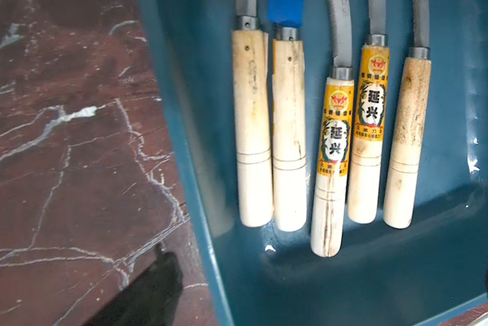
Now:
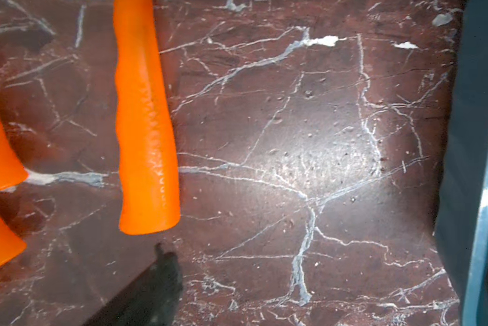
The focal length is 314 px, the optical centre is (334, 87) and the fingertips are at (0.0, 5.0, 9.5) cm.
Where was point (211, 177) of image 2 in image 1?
out of view
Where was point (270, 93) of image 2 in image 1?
[39, 173]
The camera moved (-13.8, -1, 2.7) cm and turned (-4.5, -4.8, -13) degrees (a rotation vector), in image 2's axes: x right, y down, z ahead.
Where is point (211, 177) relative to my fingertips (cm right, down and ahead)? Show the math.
Match in image 1: out of view, so can't triangulate
Depth: about 20.0 cm
Right of the camera: about -7.9 cm
Down from the camera: about 5.4 cm
From the fingertips = (right, down, depth) - fingertips = (-7.9, 5.4, 20.0) - (0.0, 5.0, 9.5) = (-7.9, 0.4, 10.5) cm
If I closed now, would that point be between the fingertips? no
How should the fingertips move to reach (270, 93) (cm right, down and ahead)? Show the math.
Match in image 1: (39, 173)
Lens distortion: small
With the camera's turn undone = (39, 173) rotated by (4.5, 4.8, 13) degrees = (79, 82)
Shift in x = 79 - 270 = -191 px
Pixels from centre = 79 - 334 = -255 px
Depth = (focal length * move right - pixels from centre * move ahead) / shift = (314 * (-13.8) - (-255) * 2.7) / (-191) = (-4333.2 - (-688.5)) / (-191) = -3644.7 / (-191) = 19.1 cm
Right of the camera = (x - centre x) * depth / focal length = (270 - 334) * 19.1 / 314 = -3.9 cm
Down from the camera = (y - centre y) * depth / focal length = (93 - 87) * 19.1 / 314 = 0.4 cm
From the fingertips = (right, down, depth) - fingertips = (-3.9, 0.4, 19.1) - (0.0, 5.0, 9.5) = (-3.9, -4.6, 9.6) cm
If I closed now, would that point be between the fingertips? no
